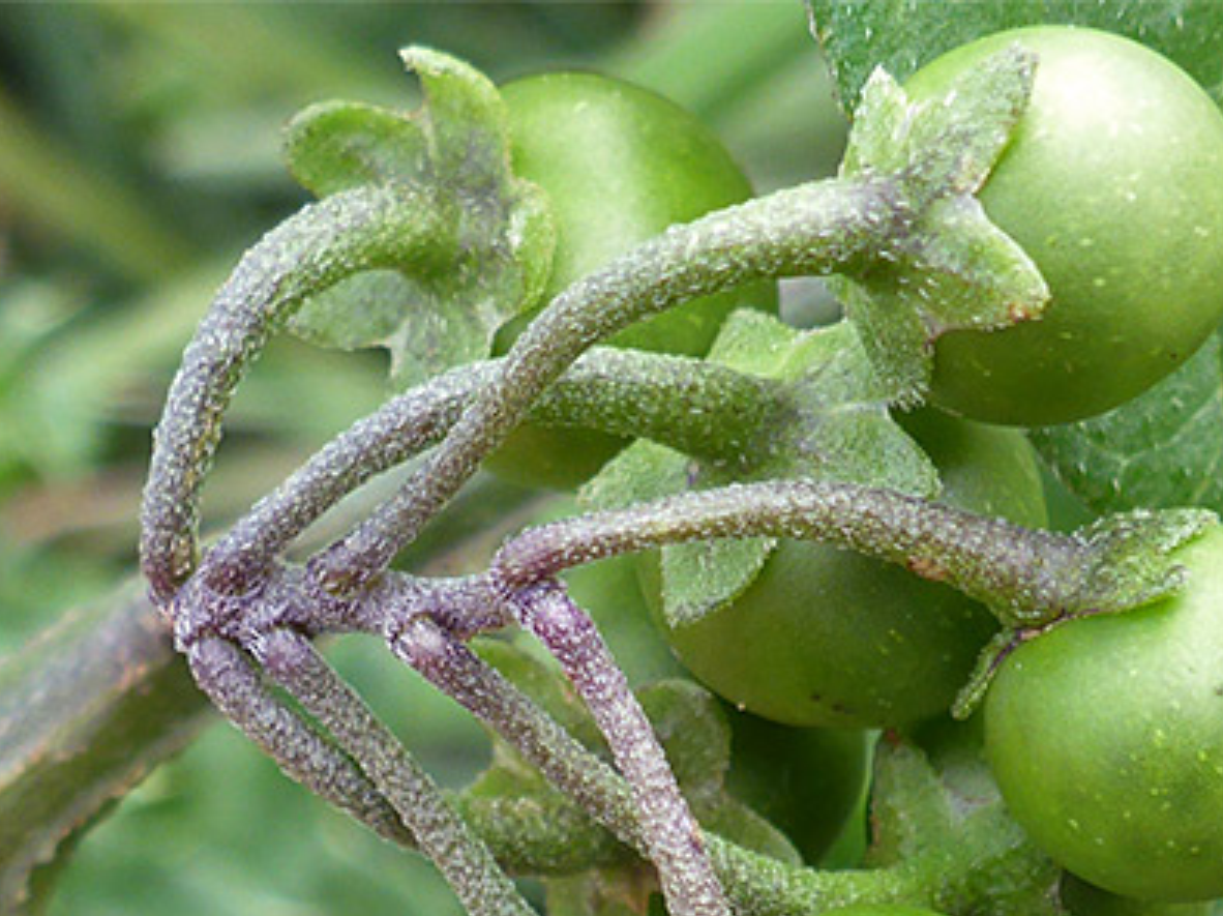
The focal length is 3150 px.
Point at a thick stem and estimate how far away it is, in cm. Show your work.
Pixel: (619, 305)
Opposite edges: (315, 566), (873, 175)
Size in pixels = √((873 − 315)² + (566 − 175)²) = 681 px
Actual size ≈ 1.2 cm
Distance = focal length × actual size / size in pixels = 3150 × 1.2 / 681 = 5.6 cm
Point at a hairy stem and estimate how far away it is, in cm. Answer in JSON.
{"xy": [827, 520], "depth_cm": 5.6}
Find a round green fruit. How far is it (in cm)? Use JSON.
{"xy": [609, 215], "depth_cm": 6.2}
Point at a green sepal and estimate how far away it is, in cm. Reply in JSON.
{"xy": [789, 448], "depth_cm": 5.9}
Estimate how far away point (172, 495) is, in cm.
5.8
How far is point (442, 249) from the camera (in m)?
0.062
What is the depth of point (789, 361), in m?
0.060
